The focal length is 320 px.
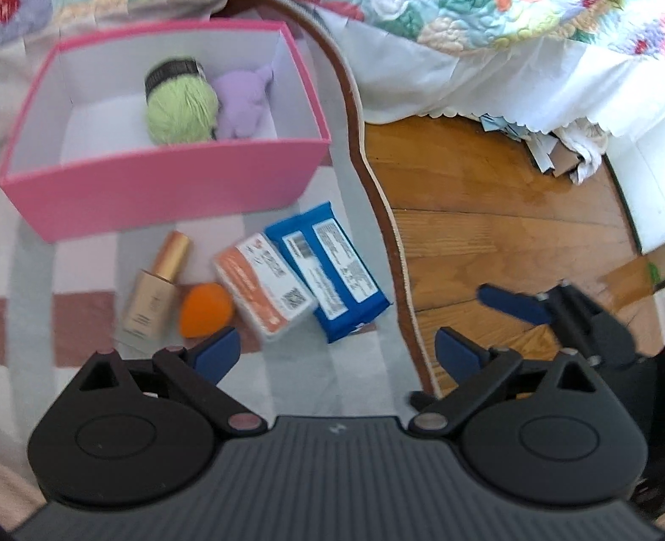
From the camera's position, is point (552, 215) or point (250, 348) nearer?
point (250, 348)

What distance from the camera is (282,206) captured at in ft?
1.089

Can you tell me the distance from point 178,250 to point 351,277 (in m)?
0.167

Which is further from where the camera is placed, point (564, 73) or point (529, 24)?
point (564, 73)

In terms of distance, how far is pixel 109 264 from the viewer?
24.3 cm

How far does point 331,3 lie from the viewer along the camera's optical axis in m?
0.271

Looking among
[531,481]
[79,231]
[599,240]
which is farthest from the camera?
[599,240]

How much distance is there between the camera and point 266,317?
0.835 feet

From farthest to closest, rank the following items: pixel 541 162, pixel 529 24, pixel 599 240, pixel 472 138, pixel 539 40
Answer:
pixel 599 240 > pixel 541 162 > pixel 472 138 > pixel 539 40 > pixel 529 24

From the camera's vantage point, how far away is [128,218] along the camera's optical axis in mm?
243

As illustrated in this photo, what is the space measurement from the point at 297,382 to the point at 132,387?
8.72 inches

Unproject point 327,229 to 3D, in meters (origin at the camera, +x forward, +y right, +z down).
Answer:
(0.325, -0.005, -0.042)

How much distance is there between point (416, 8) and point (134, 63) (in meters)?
0.338

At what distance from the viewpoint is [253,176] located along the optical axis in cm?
25.3

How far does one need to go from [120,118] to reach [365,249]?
0.341 m

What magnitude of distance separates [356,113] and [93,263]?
36.3 centimetres

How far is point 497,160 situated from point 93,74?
27.87 inches

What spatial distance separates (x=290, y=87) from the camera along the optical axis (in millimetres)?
302

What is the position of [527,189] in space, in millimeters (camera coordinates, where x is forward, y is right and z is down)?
(575, 421, -170)

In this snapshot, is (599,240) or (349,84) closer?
(349,84)

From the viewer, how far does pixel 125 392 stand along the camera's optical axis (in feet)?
0.205

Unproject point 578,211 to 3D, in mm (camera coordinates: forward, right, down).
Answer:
(686, 695, -159)

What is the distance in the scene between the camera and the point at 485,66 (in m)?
0.377
